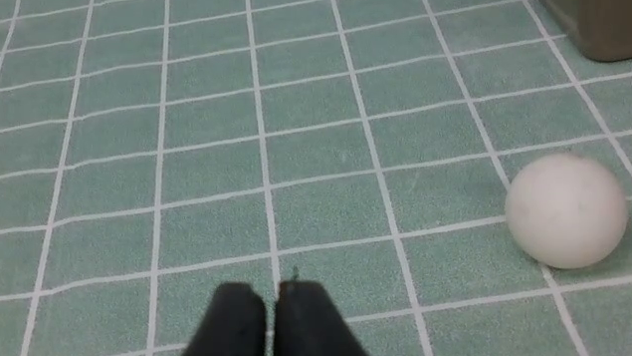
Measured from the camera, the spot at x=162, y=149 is 0.40m away.
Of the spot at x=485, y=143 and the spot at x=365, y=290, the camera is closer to the spot at x=365, y=290.
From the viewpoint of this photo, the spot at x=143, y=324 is 0.33m away.
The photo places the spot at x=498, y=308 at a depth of 0.32m.
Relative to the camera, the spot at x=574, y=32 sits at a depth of 0.42m.
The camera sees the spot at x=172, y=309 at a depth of 0.33m.
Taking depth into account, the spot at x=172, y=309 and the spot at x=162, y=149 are 0.10m apart.
